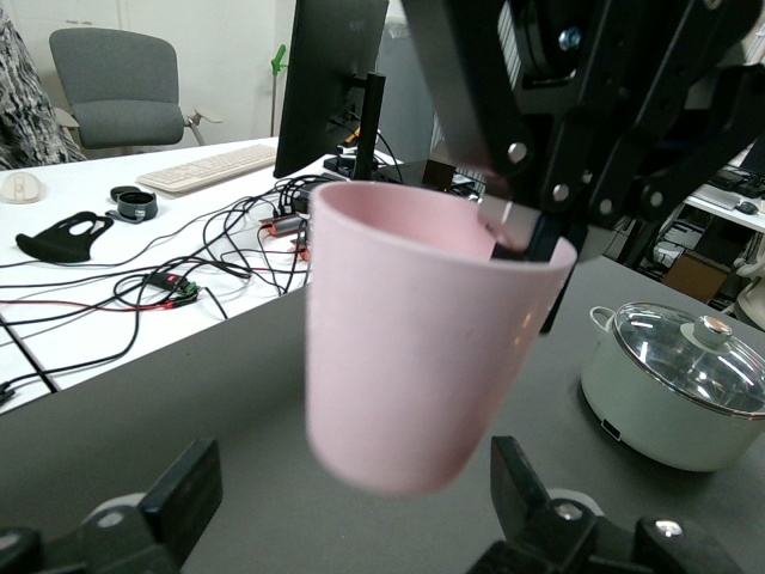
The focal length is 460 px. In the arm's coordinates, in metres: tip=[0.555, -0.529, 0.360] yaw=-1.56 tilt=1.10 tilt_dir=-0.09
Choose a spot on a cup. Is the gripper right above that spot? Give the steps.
Cup: at (420, 347)
Going straight down, the gripper lands: below the image
Error right in the image ≈ 0.013 m
Error up in the image ≈ 0.016 m
Image right, in the arm's axes = (cos(yaw), sin(yaw)) = (cos(-1.56), sin(-1.56)) = (0.011, -1.000)
Image up, in the arm's axes = (-sin(yaw), cos(yaw)) = (1.000, 0.011)
Move = error right · image right + error up · image up = 0.013 · (0.011, -1.000) + 0.016 · (1.000, 0.011) = (0.016, -0.013) m
Target = tip + move = (0.555, -0.529) + (0.016, -0.013) = (0.571, -0.542) m
Distance to move = √(0.016² + (-0.013)²) = 0.021 m
Lined up (within 0.02 m)? 0.021 ≥ 0.02, so no
